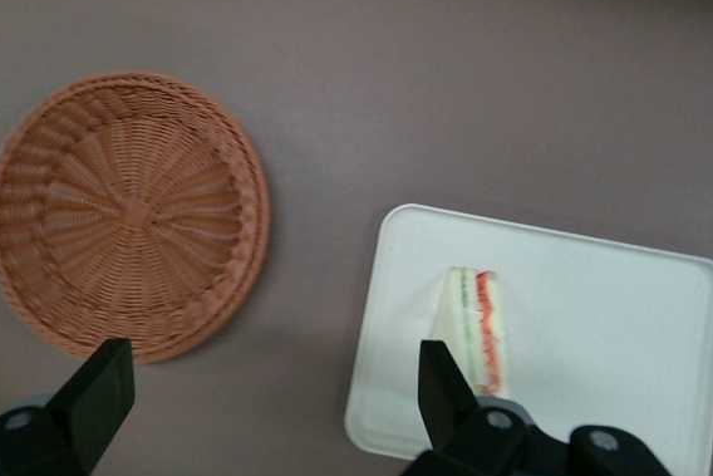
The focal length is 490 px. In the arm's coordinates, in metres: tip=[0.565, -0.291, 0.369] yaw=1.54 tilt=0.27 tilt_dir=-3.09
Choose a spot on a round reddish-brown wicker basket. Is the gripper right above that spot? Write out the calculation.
Round reddish-brown wicker basket: pixel (129, 211)
Going straight down, the gripper lands at: (311, 272)
Offset right in the picture ≈ -0.193 m
Offset up in the picture ≈ 0.066 m
Picture right, in the arm's axes = (cos(yaw), sin(yaw)) = (cos(1.54), sin(1.54)) = (0.031, 1.000)
Picture up, in the arm's axes = (-sin(yaw), cos(yaw)) = (-1.000, 0.031)
Move = offset right · picture right + offset up · picture up = -0.193 · (0.031, 1.000) + 0.066 · (-1.000, 0.031) = (-0.072, -0.191) m
Target = tip + move = (0.565, -0.291) + (-0.072, -0.191) = (0.493, -0.482) m
Distance to move = √((-0.072)² + (-0.191)²) = 0.204 m
Lined up (within 0.02 m)? 0.204 ≥ 0.02, so no
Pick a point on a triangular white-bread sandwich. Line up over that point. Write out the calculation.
Triangular white-bread sandwich: pixel (467, 324)
Going straight down, the gripper lands at: (311, 272)
Offset right in the picture ≈ 0.162 m
Offset up in the picture ≈ -0.054 m
Picture right, in the arm's axes = (cos(yaw), sin(yaw)) = (cos(1.54), sin(1.54)) = (0.031, 1.000)
Picture up, in the arm's axes = (-sin(yaw), cos(yaw)) = (-1.000, 0.031)
Move = offset right · picture right + offset up · picture up = 0.162 · (0.031, 1.000) + (-0.054) · (-1.000, 0.031) = (0.059, 0.160) m
Target = tip + move = (0.565, -0.291) + (0.059, 0.160) = (0.624, -0.131) m
Distance to move = √(0.059² + 0.160²) = 0.171 m
Lined up already (within 0.02 m)? 0.171 ≥ 0.02, so no
